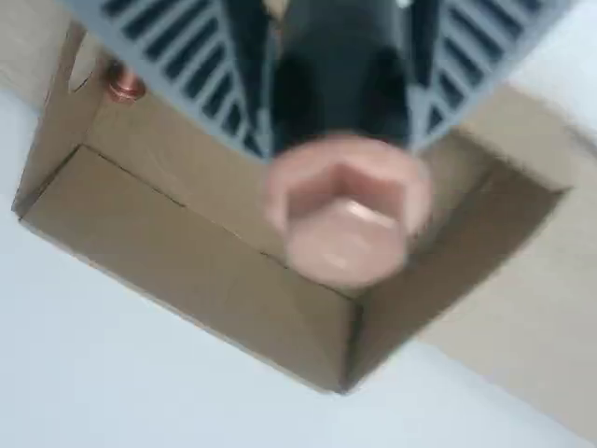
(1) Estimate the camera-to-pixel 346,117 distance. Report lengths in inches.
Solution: About 3.7 inches
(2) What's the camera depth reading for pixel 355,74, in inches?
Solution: About 4.0 inches
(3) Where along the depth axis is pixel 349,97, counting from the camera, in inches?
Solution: About 3.8 inches
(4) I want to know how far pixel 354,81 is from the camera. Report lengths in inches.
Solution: About 3.9 inches
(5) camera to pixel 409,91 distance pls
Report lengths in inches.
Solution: About 4.2 inches
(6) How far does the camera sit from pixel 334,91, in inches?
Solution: About 3.9 inches
